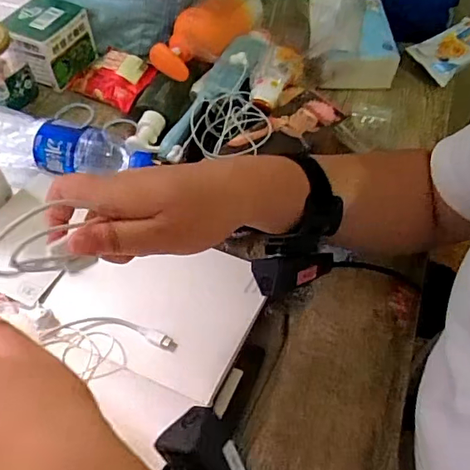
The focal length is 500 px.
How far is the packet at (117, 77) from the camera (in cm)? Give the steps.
Edges: (68, 87), (157, 72)
Real size ≈ 11.6 cm
Apparent size = √((157 − 68)² + (87 − 72)²) = 90 px
Depth = focal length × real size ÷ apparent size = 500 × 11.6 ÷ 90 = 64.4 cm
